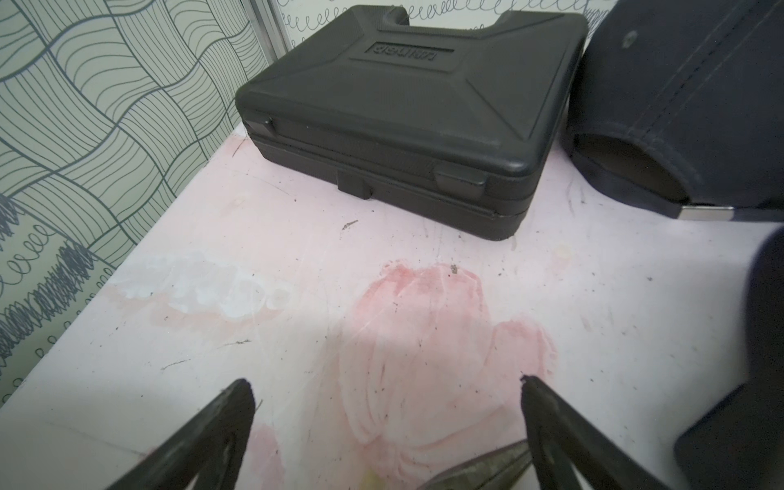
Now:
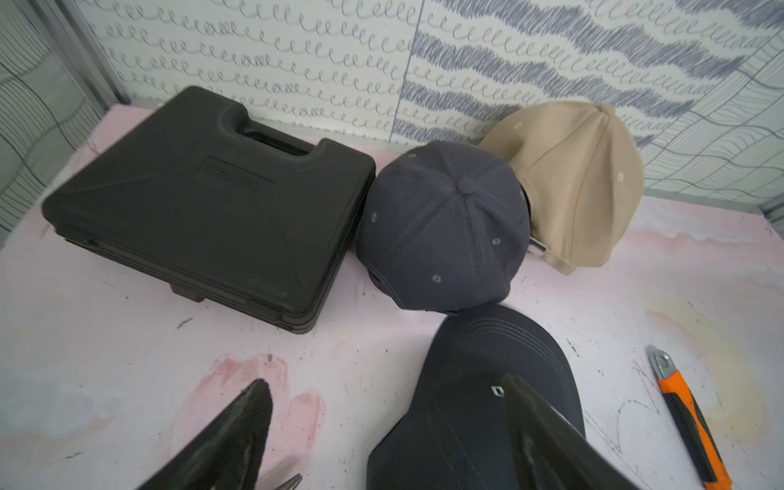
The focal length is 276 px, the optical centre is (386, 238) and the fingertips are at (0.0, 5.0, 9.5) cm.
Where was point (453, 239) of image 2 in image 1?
out of view
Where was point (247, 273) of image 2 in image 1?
[435, 127]
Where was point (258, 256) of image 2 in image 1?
[447, 109]
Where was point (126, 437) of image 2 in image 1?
[292, 333]
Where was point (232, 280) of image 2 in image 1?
[417, 135]
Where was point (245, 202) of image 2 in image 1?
[421, 68]
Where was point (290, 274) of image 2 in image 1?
[497, 123]
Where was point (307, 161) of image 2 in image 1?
[489, 28]
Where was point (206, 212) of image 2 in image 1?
[380, 80]
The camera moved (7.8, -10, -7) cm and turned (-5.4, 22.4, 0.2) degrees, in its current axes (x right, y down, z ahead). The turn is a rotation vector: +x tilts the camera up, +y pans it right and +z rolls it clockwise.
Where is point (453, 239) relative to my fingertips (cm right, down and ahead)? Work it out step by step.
Same point in image 1: out of view, so can't triangulate
Depth by eye ≈ 22.6 cm
Right of the camera = (x - centre x) × depth / focal length = (453 - 386) × 22.6 / 276 = 5.5 cm
Down from the camera = (y - centre y) × depth / focal length = (239 - 238) × 22.6 / 276 = 0.1 cm
From the fingertips = (right, down, depth) - fingertips = (5.5, 0.1, 22.6) - (0.0, 5.0, 9.5) = (5.5, -4.9, 13.1) cm
Between the fingers? no
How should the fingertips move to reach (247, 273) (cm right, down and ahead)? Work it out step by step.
Same point in image 1: (435, 127)
Lens distortion: small
Corrected for the turn = (435, 127) rotated by (5.4, -22.4, -0.2) degrees = (325, 94)
Parallax in y = 94 - 273 = -179 px
Pixels from centre = 94 - 238 = -144 px
Depth = (focal length × move down - pixels from centre × move ahead) / parallax = (276 × (-10) - (-144) × (-7)) / (-179) = (-2760 - 1008) / (-179) = -3768 / (-179) = 21.1 cm
Right of the camera ≈ -10.7 cm
Down from the camera ≈ 2.5 cm
From the fingertips = (right, down, depth) - fingertips = (-10.7, 2.5, 21.1) - (0.0, 5.0, 9.5) = (-10.7, -2.5, 11.6) cm
Between the fingers? no
